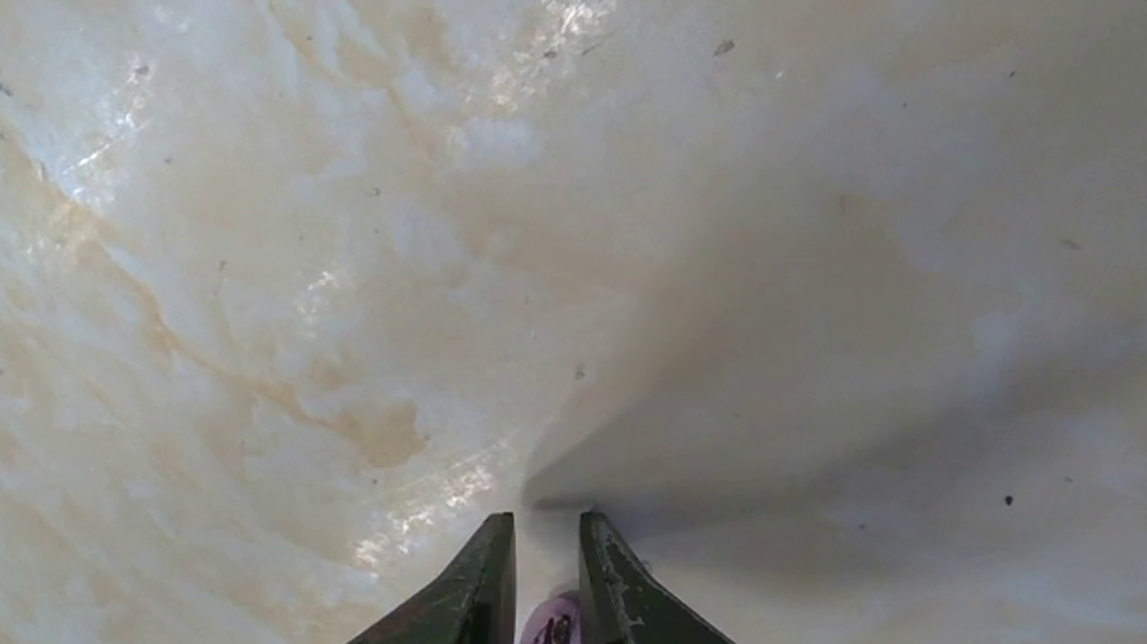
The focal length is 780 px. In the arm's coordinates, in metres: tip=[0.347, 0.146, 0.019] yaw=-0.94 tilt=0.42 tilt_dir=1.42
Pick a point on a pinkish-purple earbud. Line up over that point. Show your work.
Pinkish-purple earbud: pixel (554, 625)
Going straight down, the gripper lands at: (555, 514)
Offset right in the picture: about 0.002 m
Offset up in the picture: about -0.026 m
Picture right, in the arm's axes = (cos(yaw), sin(yaw)) = (cos(-0.94), sin(-0.94)) = (0.590, -0.808)
Picture up, in the arm's axes = (-sin(yaw), cos(yaw)) = (0.808, 0.590)
Move = offset right * picture right + offset up * picture up = 0.002 * (0.590, -0.808) + (-0.026) * (0.808, 0.590) = (-0.020, -0.017) m
New position = tip + move = (0.347, 0.146) + (-0.020, -0.017) = (0.327, 0.129) m
Length of the move = sqrt((-0.020)^2 + (-0.017)^2) = 0.026 m
Lined up before moving (within 0.02 m)? 0.026 >= 0.02, so no
